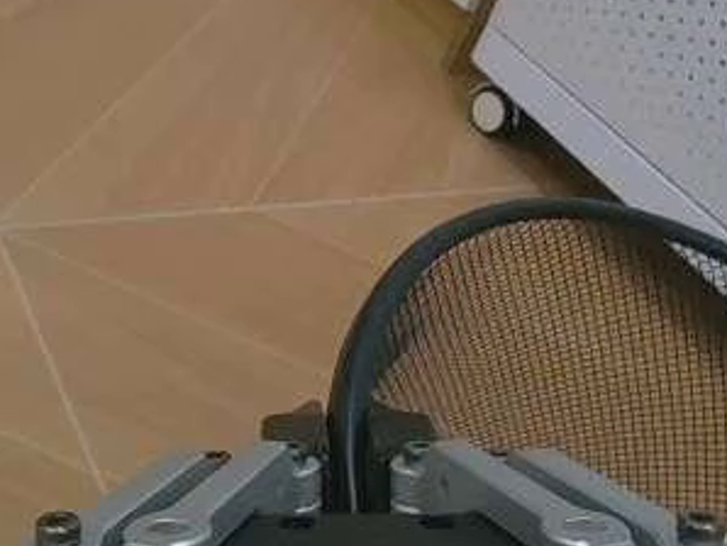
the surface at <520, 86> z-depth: 0.91m
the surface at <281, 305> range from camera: 0.66m
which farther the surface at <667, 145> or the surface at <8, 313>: the surface at <667, 145>
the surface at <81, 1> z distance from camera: 0.89m
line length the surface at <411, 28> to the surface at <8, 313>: 0.69m
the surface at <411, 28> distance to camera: 1.12m
